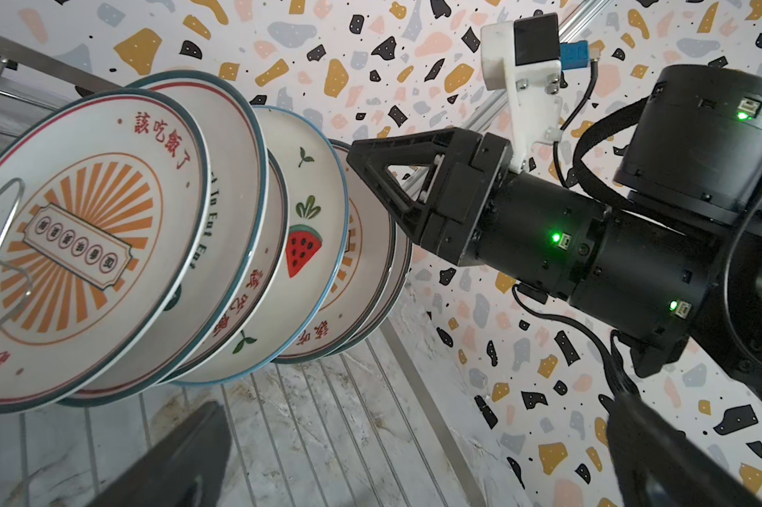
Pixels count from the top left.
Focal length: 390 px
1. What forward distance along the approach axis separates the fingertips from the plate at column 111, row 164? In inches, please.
Roughly 6.9 inches.
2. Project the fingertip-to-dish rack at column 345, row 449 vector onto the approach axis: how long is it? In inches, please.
Roughly 7.4 inches.
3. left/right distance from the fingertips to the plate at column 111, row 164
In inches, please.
Left: 7.7 inches.
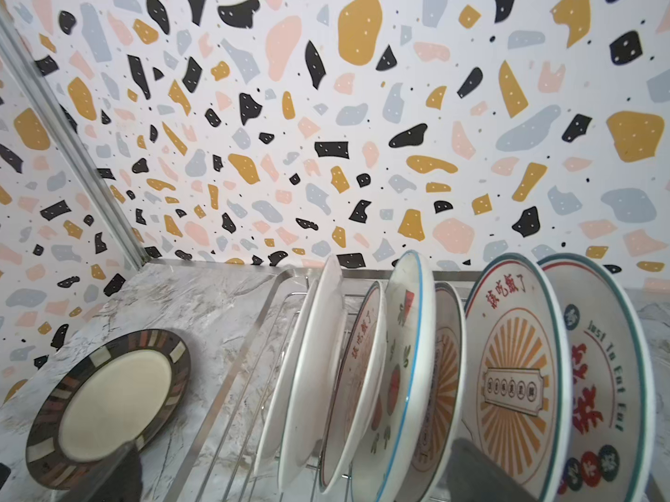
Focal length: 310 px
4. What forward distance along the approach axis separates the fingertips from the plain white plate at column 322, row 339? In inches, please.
Roughly 4.8 inches.
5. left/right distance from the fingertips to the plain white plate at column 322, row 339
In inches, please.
Right: 0.9 inches.
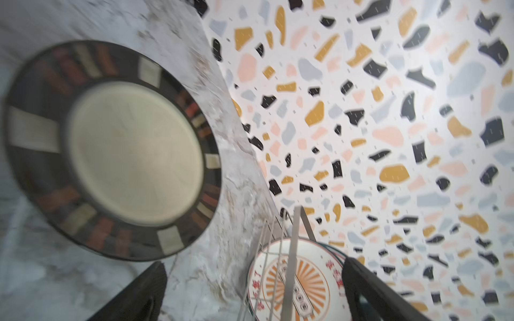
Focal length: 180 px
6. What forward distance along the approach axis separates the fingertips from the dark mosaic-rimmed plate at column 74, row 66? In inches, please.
Roughly 4.7 inches.
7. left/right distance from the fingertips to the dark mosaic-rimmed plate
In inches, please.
Left: 6.1 inches.
